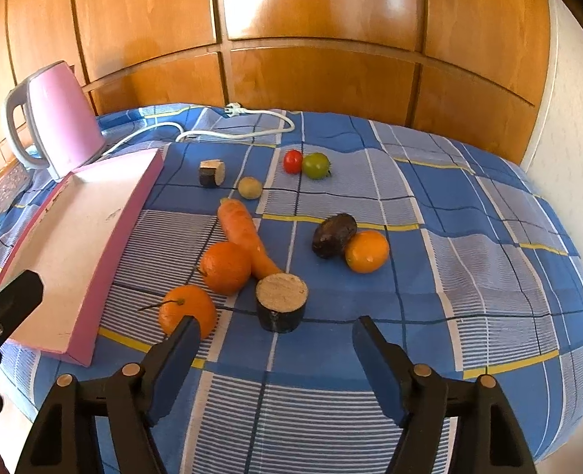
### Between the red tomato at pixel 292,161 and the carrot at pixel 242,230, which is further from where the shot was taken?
The red tomato

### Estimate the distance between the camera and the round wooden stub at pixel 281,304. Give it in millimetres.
Around 155 millimetres

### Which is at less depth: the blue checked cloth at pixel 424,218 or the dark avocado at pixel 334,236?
The dark avocado

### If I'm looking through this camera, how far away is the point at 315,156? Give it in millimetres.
Around 291 millimetres

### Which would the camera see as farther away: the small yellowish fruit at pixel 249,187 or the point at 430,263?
The small yellowish fruit at pixel 249,187

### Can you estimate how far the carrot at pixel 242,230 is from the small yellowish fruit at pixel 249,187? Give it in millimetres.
Around 76 millimetres

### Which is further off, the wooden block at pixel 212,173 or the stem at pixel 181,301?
The wooden block

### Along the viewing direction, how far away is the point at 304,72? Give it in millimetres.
Around 418 millimetres

